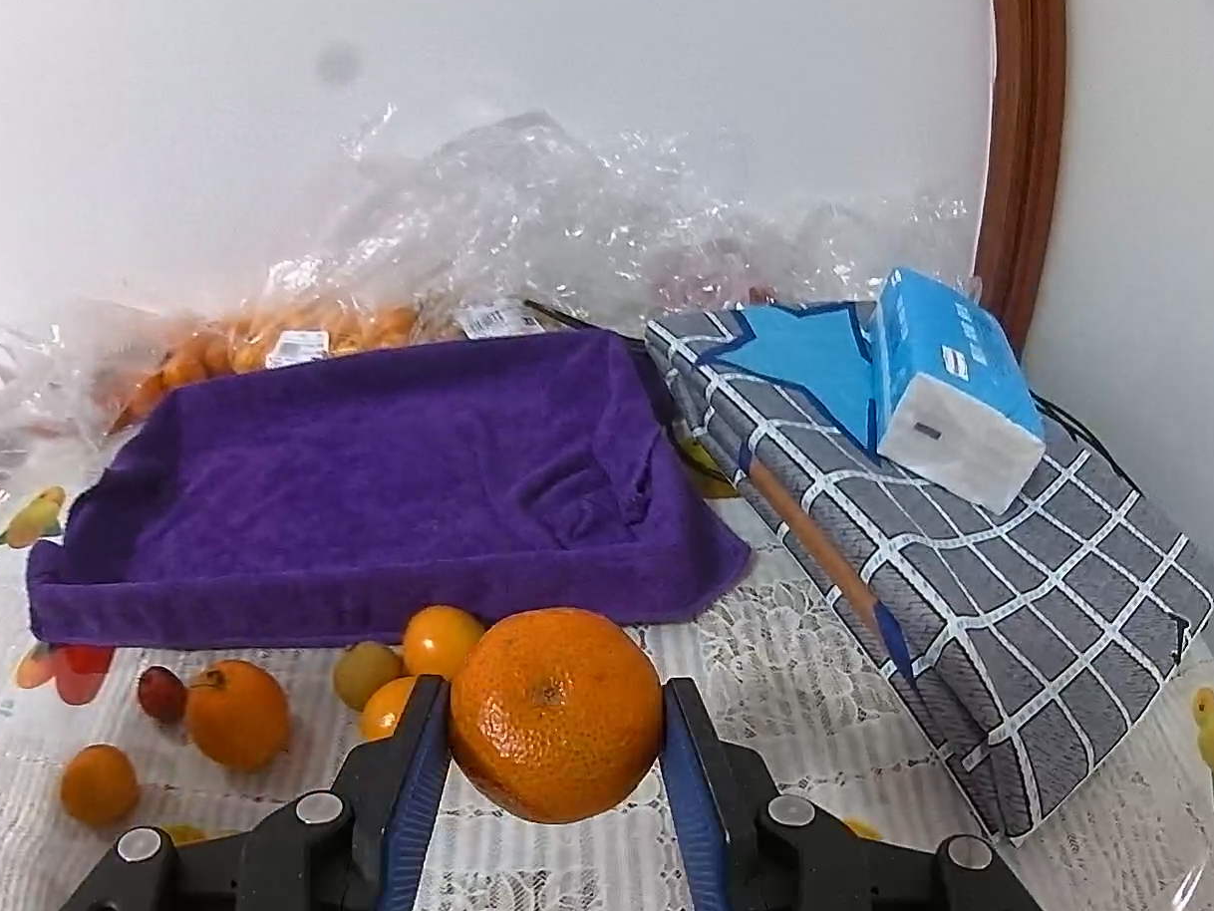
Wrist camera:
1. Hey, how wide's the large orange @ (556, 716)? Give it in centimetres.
4.0 centimetres.
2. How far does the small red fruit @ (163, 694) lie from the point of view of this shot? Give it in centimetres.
22.3 centimetres.
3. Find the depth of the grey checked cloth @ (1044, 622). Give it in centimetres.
20.8 centimetres.
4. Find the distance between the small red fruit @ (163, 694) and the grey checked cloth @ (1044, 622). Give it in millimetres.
391 millimetres.
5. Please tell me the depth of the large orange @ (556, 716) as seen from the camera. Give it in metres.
0.106 metres.
